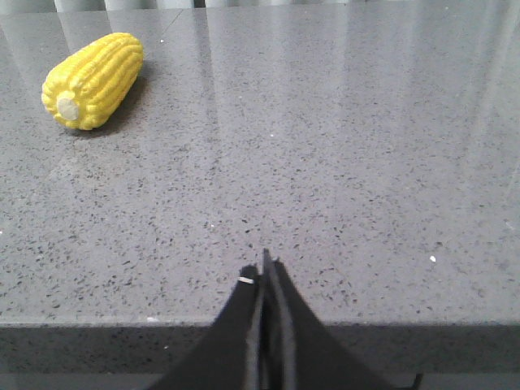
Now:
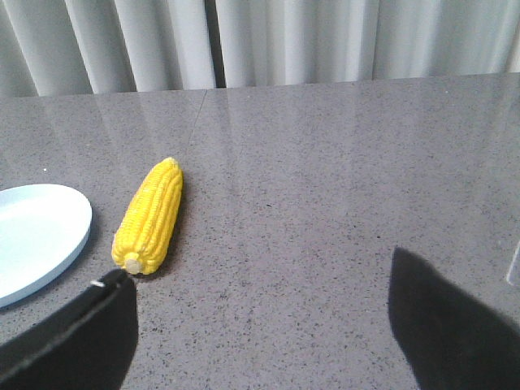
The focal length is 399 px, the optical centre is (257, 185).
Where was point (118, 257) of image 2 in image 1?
[49, 100]
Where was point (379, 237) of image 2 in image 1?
[375, 103]
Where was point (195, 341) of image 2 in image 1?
[141, 185]
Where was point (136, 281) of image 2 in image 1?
[75, 138]
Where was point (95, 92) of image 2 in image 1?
[59, 11]
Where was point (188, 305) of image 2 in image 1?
[137, 156]
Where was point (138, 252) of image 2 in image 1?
[74, 89]
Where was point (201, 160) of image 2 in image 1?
[170, 53]
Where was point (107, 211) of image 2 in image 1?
hidden
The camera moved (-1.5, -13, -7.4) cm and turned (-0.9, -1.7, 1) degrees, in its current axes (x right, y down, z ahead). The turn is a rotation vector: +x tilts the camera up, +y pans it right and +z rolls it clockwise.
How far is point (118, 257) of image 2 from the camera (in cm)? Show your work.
Same point in image 1: (49, 100)
Lens distortion: small
Corrected for the turn = (49, 100) rotated by (0.9, 1.7, -1) degrees = (62, 98)
Disparity in y = 98 - 257 = -159 px
Pixels from centre = 98 - 185 = -87 px
Depth = (focal length × move down - pixels from centre × move ahead) / disparity = (399 × (-13) - (-87) × (-7.4)) / (-159) = (-5187 - 643.8) / (-159) = -5830.8 / (-159) = 36.7 cm
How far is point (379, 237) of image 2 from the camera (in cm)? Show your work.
Same point in image 1: (375, 103)
Lens distortion: small
Corrected for the turn = (375, 103) rotated by (0.9, 1.7, -1) degrees = (387, 93)
Disparity in y = 93 - 237 = -144 px
Pixels from centre = 93 - 185 = -92 px
Depth = (focal length × move down - pixels from centre × move ahead) / disparity = (399 × (-13) - (-92) × (-7.4)) / (-144) = (-5187 - 680.8) / (-144) = -5867.8 / (-144) = 40.7 cm
